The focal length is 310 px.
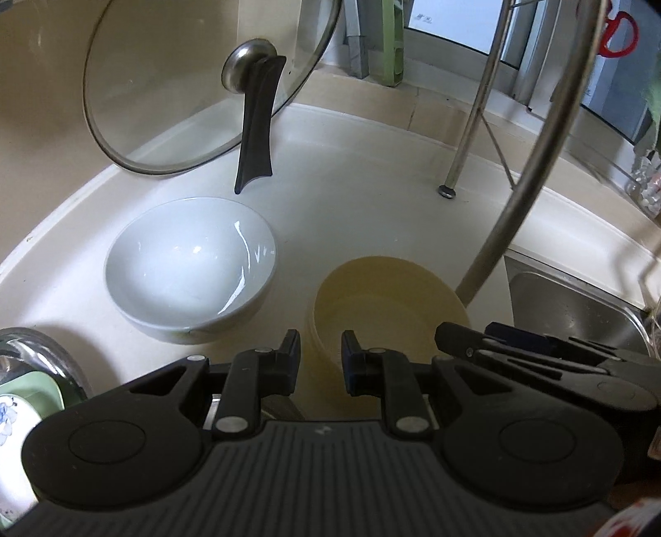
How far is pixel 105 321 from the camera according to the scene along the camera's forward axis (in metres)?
0.21

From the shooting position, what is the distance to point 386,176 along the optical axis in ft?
1.41

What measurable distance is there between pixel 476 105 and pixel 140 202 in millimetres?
432

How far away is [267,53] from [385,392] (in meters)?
0.30

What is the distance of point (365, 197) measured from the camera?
38.4cm

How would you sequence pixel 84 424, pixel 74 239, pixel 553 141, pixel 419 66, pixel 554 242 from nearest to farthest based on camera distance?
pixel 84 424, pixel 553 141, pixel 74 239, pixel 554 242, pixel 419 66

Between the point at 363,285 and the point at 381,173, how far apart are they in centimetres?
25.6

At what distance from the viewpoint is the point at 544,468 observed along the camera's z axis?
36mm

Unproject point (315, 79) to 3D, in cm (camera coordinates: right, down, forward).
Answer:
(-1.0, -27.9, 41.4)

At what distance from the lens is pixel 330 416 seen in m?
0.20

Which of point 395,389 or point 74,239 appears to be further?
point 74,239

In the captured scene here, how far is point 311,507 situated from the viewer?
0.04m

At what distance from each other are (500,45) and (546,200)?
26.3cm

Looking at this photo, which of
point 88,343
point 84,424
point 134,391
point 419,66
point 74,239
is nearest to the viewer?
point 84,424

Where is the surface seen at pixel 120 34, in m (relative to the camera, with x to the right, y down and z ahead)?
(-0.200, -0.226, 0.193)

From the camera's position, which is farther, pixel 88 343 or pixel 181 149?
pixel 181 149

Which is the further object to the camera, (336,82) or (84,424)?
(336,82)

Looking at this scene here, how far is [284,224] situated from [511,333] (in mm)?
243

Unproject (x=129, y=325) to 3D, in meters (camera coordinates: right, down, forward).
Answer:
(-0.159, 0.053, 0.216)

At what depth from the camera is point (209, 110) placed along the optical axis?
396 millimetres

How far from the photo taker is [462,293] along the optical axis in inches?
8.65

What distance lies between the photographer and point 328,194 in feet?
1.24

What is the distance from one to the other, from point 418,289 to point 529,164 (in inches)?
4.79
